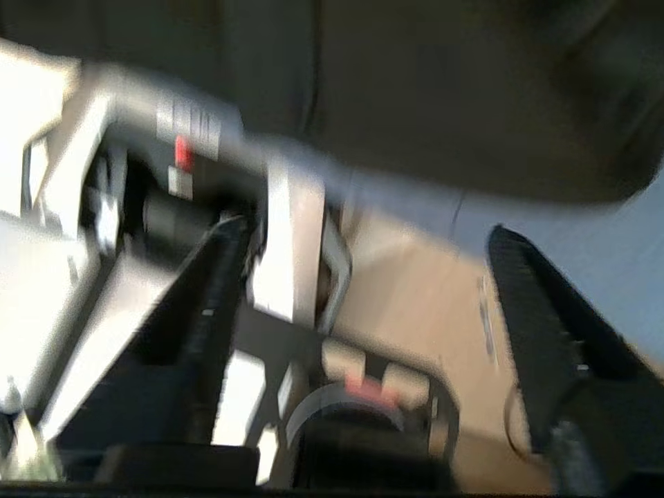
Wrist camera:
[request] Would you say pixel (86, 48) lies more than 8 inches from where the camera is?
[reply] yes
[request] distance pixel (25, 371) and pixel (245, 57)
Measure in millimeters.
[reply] 266 millimeters
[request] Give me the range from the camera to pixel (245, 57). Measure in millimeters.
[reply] 235 millimeters
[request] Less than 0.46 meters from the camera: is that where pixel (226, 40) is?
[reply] yes
